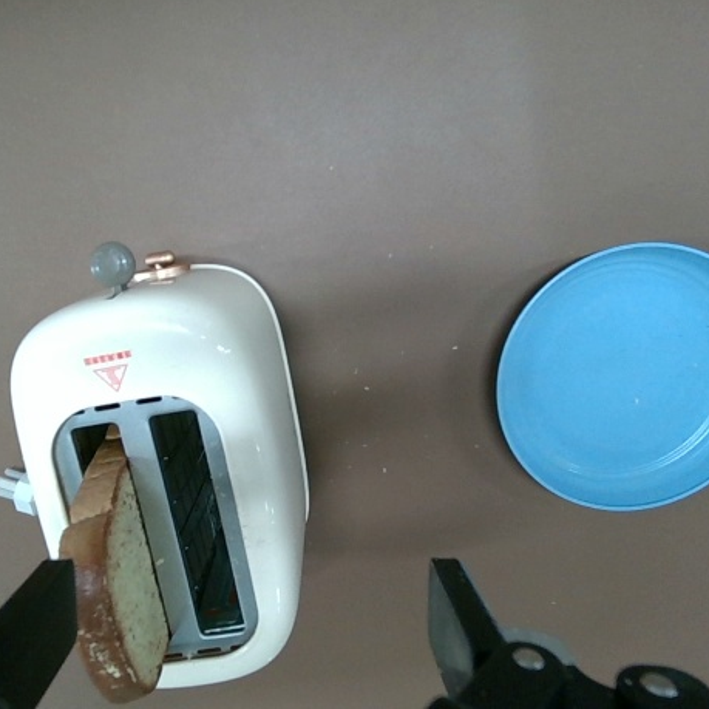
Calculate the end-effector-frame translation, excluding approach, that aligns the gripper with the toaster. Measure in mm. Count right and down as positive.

(-49, -43)

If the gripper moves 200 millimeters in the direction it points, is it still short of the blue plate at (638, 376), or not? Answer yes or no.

yes

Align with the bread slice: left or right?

left

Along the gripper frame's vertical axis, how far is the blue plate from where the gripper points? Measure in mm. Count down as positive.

-14

